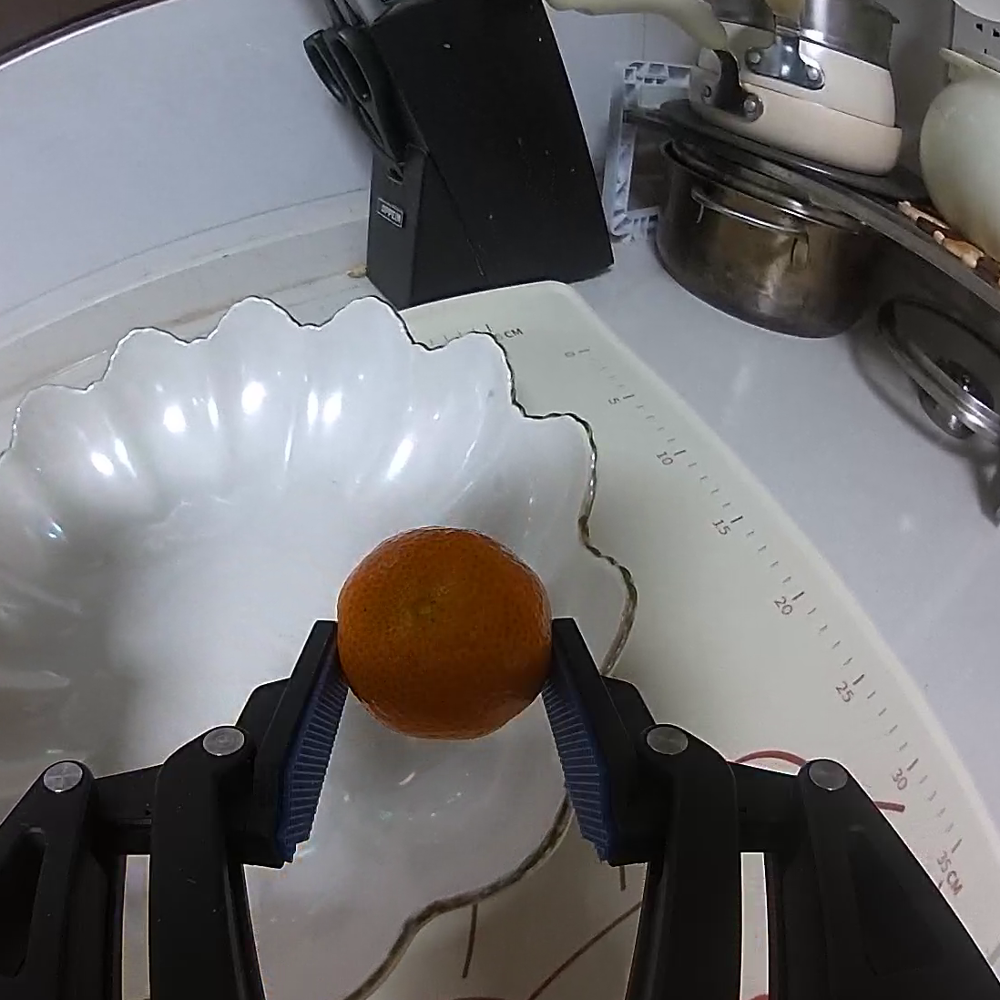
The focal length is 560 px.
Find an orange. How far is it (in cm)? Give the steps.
Pixel: (442, 614)
Edge pixels: (338, 632), (549, 632)
Apparent size = 549 - 338 = 211 px
Physical size ≈ 4.2 cm
Distance = focal length * physical size / apparent size = 560 * 4.2 / 211 = 11.1 cm
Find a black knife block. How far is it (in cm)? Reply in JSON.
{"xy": [492, 198], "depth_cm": 32.0}
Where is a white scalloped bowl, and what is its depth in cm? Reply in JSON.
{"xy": [163, 527], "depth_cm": 24.8}
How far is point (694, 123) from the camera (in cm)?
32.0
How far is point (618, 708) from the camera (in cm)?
8.8
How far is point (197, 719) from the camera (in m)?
0.19
